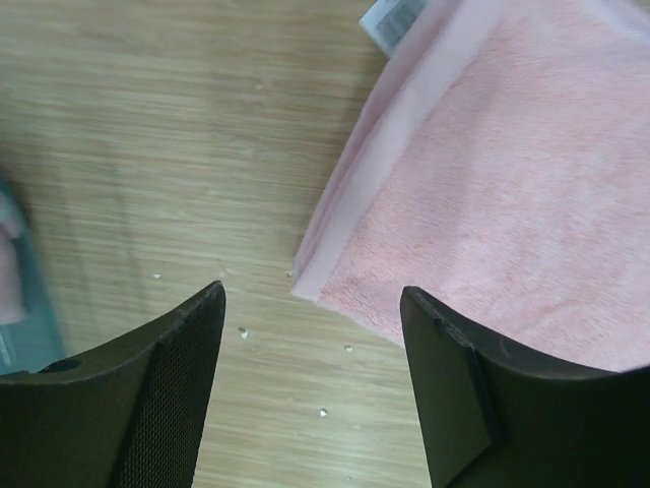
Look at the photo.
For alignment with the small white tag, the direction of travel is right.
Along the tool axis, the small white tag sits beyond the tool tip by 11.2 cm.
The off-center distance of the pink towel located at <489, 187> from the gripper centerline is 8.6 cm right.
